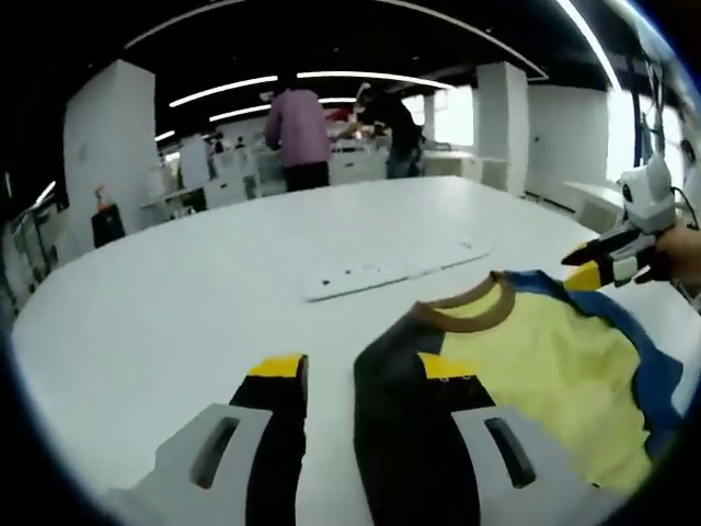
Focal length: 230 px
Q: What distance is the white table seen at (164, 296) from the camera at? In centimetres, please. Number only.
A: 25.5
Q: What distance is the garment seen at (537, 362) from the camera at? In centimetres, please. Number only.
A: 14.3
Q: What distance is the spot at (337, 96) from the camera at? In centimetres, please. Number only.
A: 502.0
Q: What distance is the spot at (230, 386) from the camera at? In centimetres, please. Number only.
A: 15.0
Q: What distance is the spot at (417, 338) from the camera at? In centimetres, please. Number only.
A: 19.2
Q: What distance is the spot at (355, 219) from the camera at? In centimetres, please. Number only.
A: 47.4
